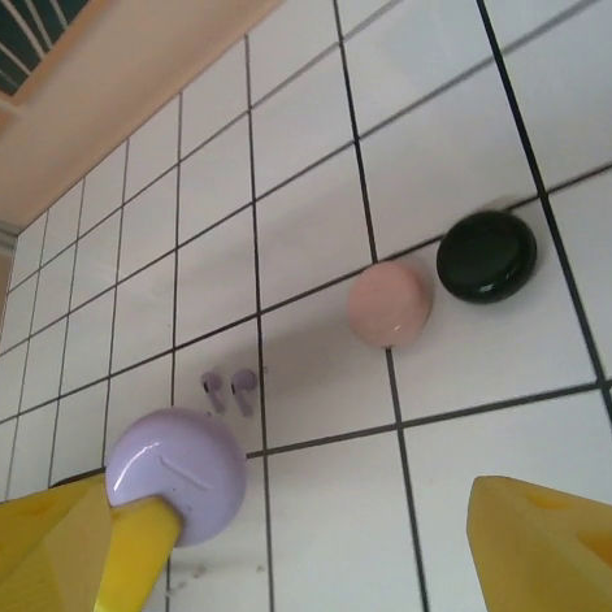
[request] Of the two objects the lid and the lilac disc at (x=179, y=455), which is at the greater distance from the gripper's fingertips?
(1) the lid (2) the lilac disc
[reply] 1
[request] Moving left or right — which one takes the gripper toward the pink disc at (x=390, y=302)?
(1) right (2) left
[reply] 1
[request] Judging by depth from the camera, is the lilac disc at (x=179, y=455) closer or farther than the pink disc at (x=390, y=302)?
(1) farther (2) closer
[reply] 2
[request] Which way does the pink disc at (x=390, y=302) have to go in the picture to reach the lilac disc at (x=179, y=455)? Up or down?
(1) down (2) up
[reply] 1
